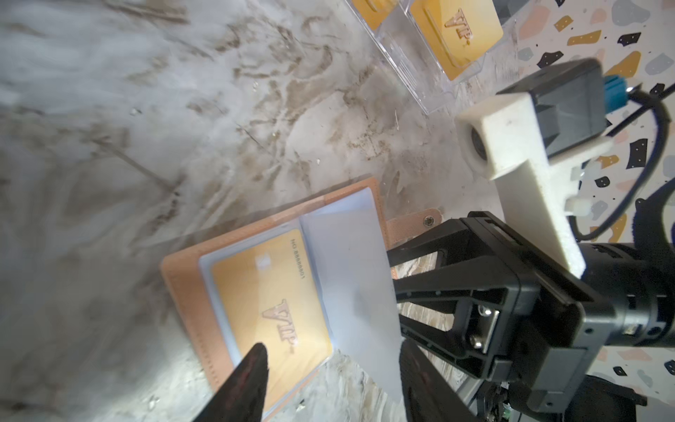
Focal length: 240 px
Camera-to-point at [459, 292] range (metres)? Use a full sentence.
The point at [459, 292] sits 0.12 meters from the camera.
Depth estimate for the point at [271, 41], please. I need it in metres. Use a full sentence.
From the lens, the point at [271, 41] is about 0.15 meters away.
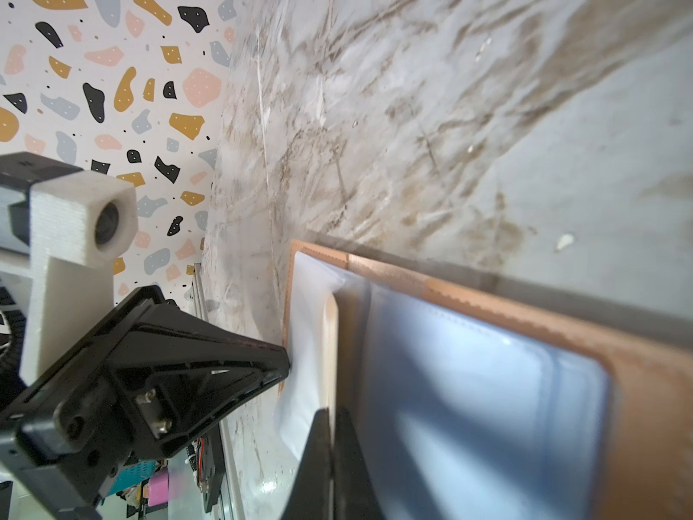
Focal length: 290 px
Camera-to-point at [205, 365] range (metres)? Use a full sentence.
The point at [205, 365] sits 0.14 meters from the camera.
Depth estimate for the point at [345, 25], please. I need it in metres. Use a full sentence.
From the lens, the point at [345, 25] is about 0.15 meters away.
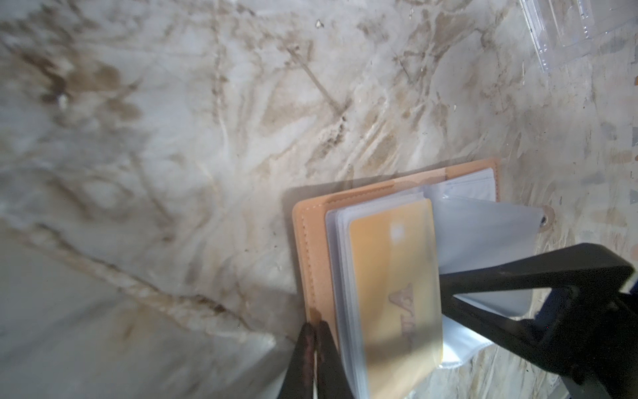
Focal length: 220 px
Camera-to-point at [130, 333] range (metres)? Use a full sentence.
The point at [130, 333] sits 0.07 meters from the camera.
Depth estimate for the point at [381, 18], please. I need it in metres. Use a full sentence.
From the lens, the point at [381, 18] is about 0.11 meters away.
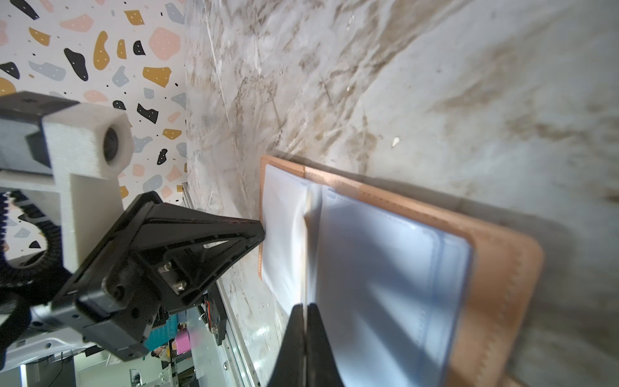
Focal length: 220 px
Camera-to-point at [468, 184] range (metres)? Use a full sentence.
The point at [468, 184] sits 0.07 meters from the camera.
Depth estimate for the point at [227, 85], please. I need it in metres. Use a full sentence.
From the lens, the point at [227, 85] is about 0.25 meters away.
